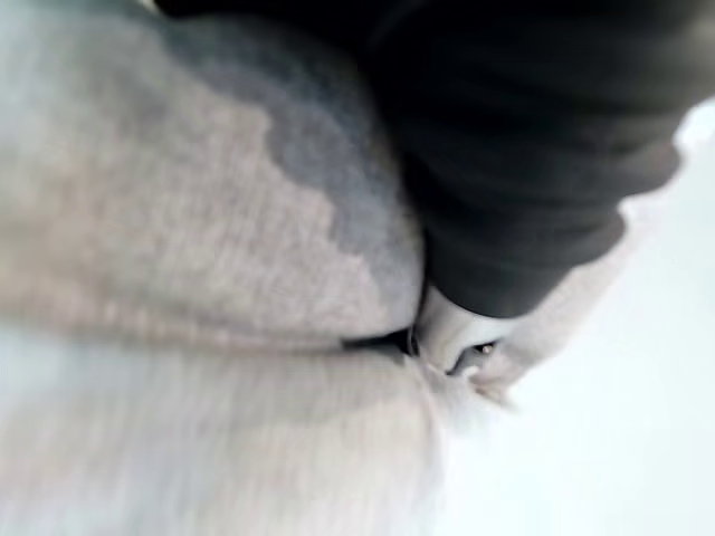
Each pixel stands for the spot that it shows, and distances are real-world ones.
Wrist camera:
Euclidean distance point (156, 57) to point (263, 239): 3.7 cm.
point (76, 345) depth (from camera): 6.5 cm.
point (667, 103) or point (485, 347) nearer camera: Point (667, 103).
